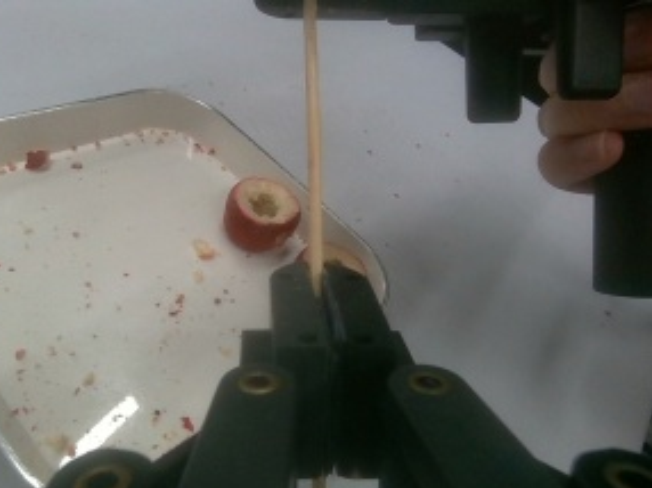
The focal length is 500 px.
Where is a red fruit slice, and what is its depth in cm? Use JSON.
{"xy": [261, 215], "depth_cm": 20.6}
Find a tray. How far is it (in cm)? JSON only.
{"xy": [83, 318], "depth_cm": 16.3}
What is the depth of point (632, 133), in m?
0.135
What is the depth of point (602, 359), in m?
0.244
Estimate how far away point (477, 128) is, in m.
0.367
